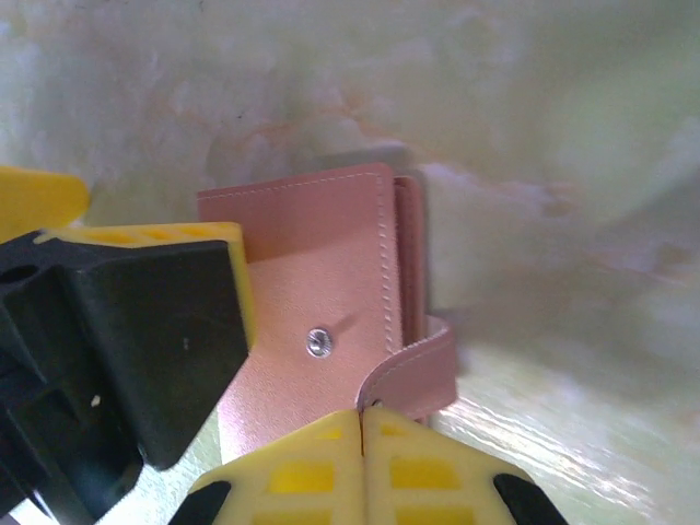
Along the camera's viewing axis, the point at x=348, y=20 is 13.0 centimeters out.
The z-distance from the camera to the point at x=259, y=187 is 13.7 centimeters.
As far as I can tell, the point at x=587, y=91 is 10.6 centimeters from the camera.
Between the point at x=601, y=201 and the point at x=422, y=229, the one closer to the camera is the point at x=601, y=201.
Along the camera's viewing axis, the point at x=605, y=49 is 10.3 centimeters out.
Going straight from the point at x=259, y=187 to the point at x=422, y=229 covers 5.4 centimeters.
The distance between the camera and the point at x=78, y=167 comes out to 19.1 centimeters.
